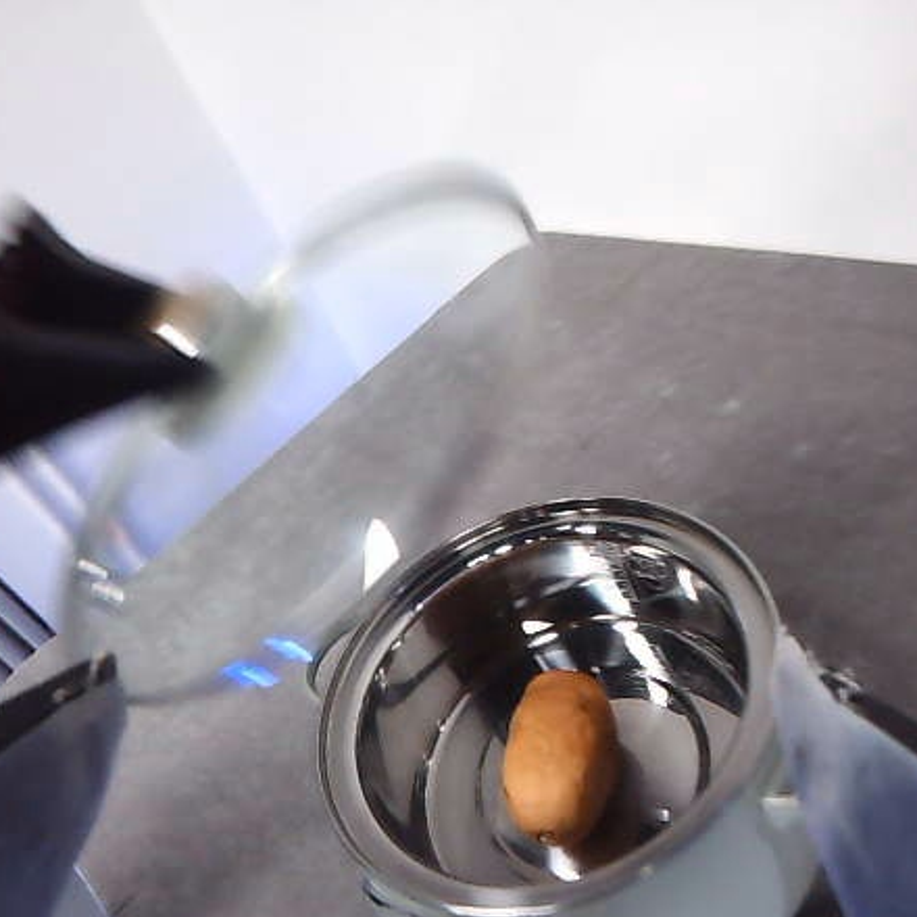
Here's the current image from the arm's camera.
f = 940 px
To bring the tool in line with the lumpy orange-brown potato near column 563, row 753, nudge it right.
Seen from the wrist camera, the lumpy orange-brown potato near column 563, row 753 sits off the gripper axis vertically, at 8.2 in down.
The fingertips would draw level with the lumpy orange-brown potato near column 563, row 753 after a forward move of 10.4 in.
